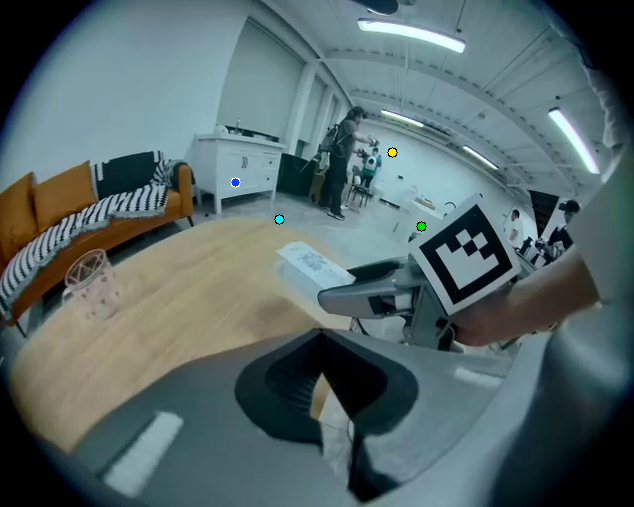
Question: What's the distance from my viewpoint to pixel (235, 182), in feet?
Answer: About 4.7 feet from the camera.

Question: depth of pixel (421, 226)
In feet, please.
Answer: It's 5.7 feet away.

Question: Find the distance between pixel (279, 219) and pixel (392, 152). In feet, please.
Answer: Around 16.2 feet.

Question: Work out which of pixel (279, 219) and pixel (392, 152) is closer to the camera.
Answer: Pixel (279, 219) is closer.

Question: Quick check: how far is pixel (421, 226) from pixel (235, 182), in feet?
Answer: My estimate is 7.5 feet.

